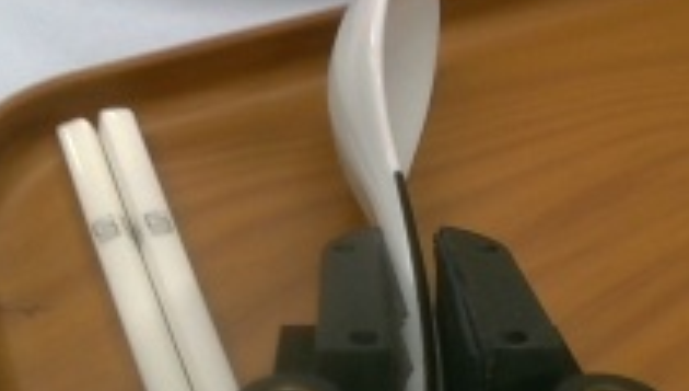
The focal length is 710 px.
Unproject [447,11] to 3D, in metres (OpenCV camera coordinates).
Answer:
(0.025, -0.045, 0.178)

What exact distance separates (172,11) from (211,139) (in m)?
0.050

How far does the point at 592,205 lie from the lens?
0.152 metres

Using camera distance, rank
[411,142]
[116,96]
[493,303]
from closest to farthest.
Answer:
[493,303], [411,142], [116,96]

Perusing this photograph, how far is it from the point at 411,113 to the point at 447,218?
0.024 metres

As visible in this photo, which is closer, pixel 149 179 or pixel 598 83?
pixel 149 179

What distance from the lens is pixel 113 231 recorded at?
133 millimetres

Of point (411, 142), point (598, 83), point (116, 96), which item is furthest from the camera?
point (598, 83)

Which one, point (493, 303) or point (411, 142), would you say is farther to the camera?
point (411, 142)

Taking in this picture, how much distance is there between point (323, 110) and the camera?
0.530ft

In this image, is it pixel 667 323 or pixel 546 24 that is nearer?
pixel 667 323

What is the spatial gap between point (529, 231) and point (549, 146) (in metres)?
0.025

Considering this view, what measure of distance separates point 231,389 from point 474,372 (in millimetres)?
55

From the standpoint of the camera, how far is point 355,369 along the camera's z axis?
7.4cm

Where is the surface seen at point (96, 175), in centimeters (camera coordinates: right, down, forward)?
(-4.9, -0.4, 14.1)

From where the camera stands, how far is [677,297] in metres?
0.140

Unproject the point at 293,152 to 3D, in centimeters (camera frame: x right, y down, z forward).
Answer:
(-1.1, -0.9, 15.3)

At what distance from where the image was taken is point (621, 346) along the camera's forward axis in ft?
0.433

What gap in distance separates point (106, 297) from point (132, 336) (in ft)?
0.037

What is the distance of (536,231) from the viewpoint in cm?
14.6

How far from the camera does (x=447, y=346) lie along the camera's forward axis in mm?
86

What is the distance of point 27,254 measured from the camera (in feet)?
0.436
